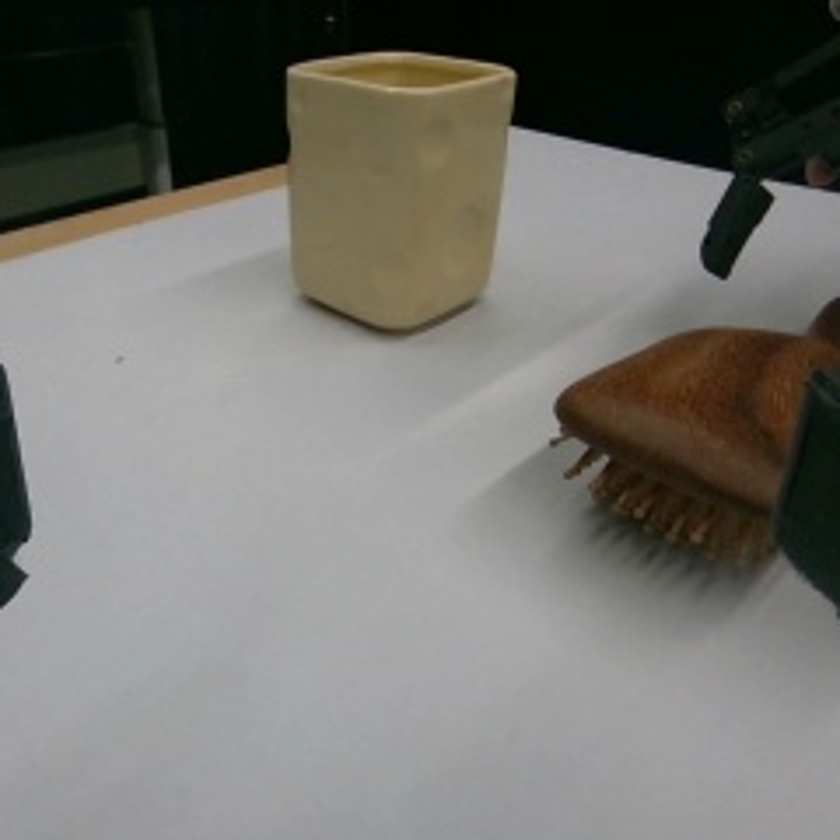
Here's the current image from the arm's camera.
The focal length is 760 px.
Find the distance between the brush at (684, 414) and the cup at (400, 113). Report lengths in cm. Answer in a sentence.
The estimated distance from the cup at (400, 113) to the brush at (684, 414) is 15.9 cm.

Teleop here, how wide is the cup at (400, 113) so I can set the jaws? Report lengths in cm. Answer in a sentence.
To fit around the cup at (400, 113), the fingers should spread 9.8 cm.

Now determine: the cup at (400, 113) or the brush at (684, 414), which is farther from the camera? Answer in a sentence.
Of the cup at (400, 113) and the brush at (684, 414), the one farther from the camera is the cup.

